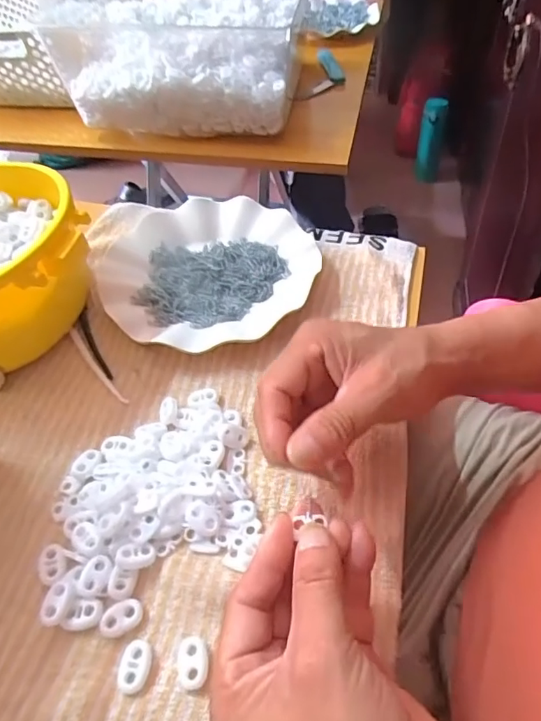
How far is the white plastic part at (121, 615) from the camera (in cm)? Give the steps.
Edges: (99, 630), (142, 606)
Physical size ≈ 2.7 cm
Apparent size = √((142 − 99)² + (630 − 606)²) = 49 px
Focal length ≈ 520 px
Depth = focal length × physical size / apparent size = 520 × 2.7 / 49 = 28.7 cm
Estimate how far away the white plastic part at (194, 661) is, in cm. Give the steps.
Edges: (192, 636), (192, 692)
Physical size ≈ 2.9 cm
Apparent size = 692 − 636 = 56 px
Depth = focal length × physical size / apparent size = 520 × 2.9 / 56 = 26.9 cm
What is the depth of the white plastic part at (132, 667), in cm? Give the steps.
Edges: (144, 640), (125, 695)
Physical size ≈ 3.0 cm
Apparent size = √((144 − 125)² + (695 − 640)²) = 58 px
Depth = focal length × physical size / apparent size = 520 × 3.0 / 58 = 26.9 cm
